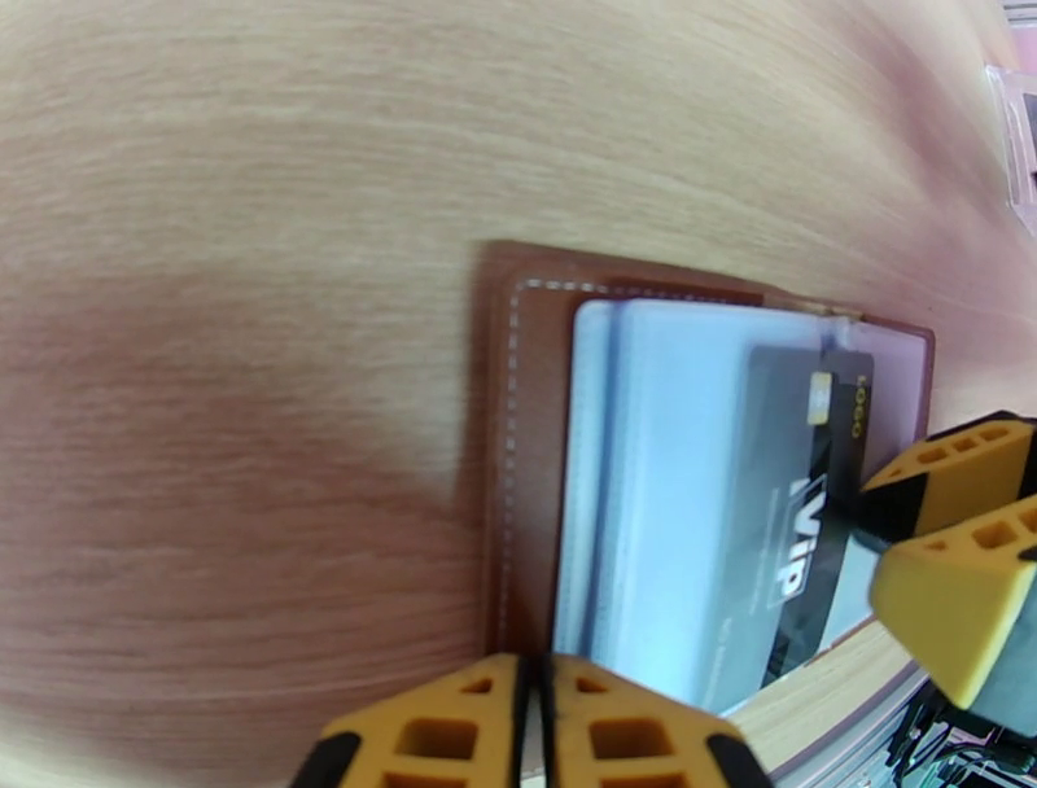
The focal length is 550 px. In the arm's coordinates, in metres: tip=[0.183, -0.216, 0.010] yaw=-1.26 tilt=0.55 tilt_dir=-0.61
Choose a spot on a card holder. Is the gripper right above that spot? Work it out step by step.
Card holder: pixel (542, 285)
Where the gripper would land: (524, 656)
Gap right in the picture ≈ 0.001 m
Gap up in the picture ≈ 0.067 m
Picture right, in the arm's axes = (cos(yaw), sin(yaw)) = (cos(-1.26), sin(-1.26)) = (0.306, -0.952)
Picture up, in the arm's axes = (-sin(yaw), cos(yaw)) = (0.952, 0.306)
Move = gap right × picture right + gap up × picture up = 0.001 × (0.306, -0.952) + 0.067 × (0.952, 0.306) = (0.064, 0.020) m
New position = tip + move = (0.183, -0.216) + (0.064, 0.020) = (0.247, -0.196) m
Length of the move = √(0.064² + 0.020²) = 0.067 m
Lined up (within 0.02 m)? 0.067 ≥ 0.02, so no
